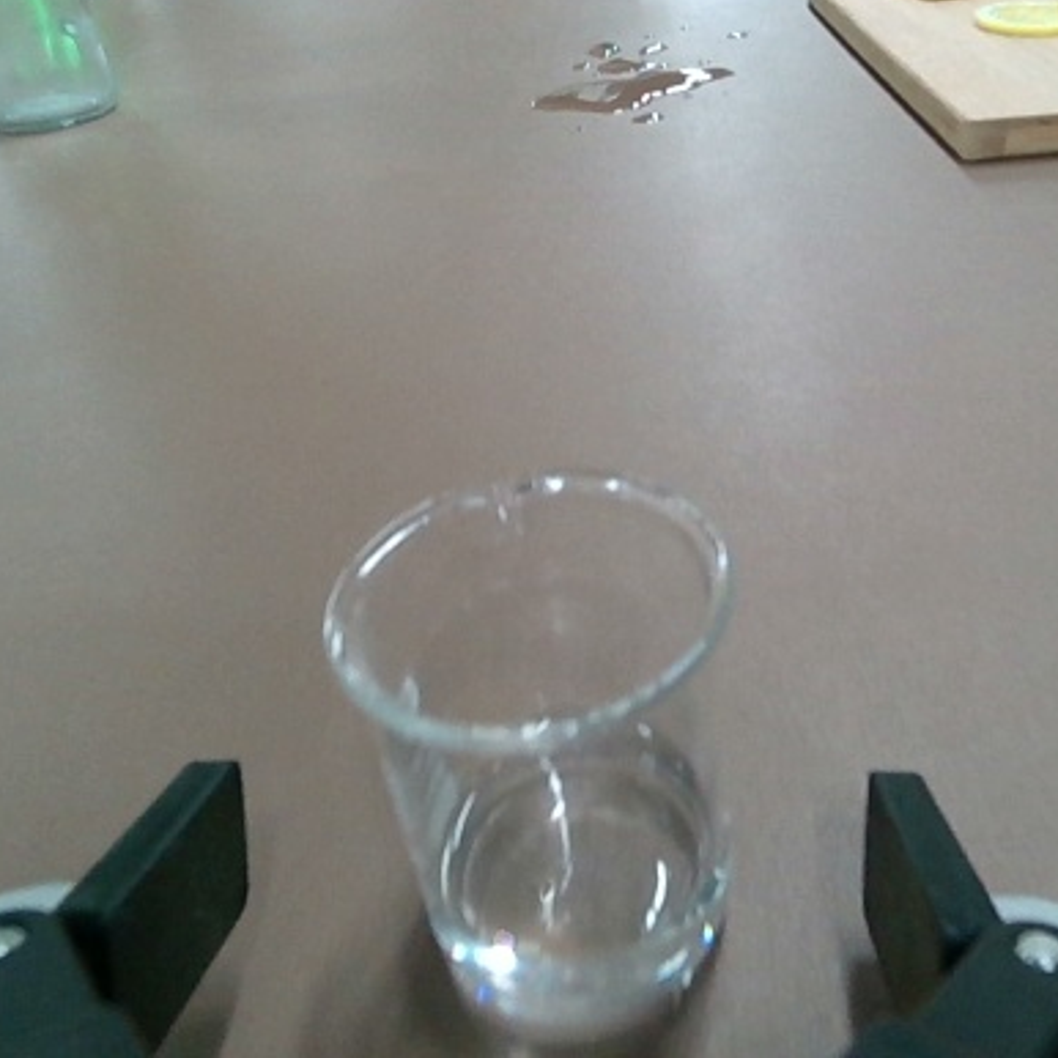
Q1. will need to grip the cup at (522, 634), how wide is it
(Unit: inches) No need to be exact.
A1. approx. 2 in

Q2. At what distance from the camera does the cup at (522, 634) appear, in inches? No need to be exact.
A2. approx. 7 in

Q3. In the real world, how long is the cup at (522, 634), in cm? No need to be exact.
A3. approx. 9 cm

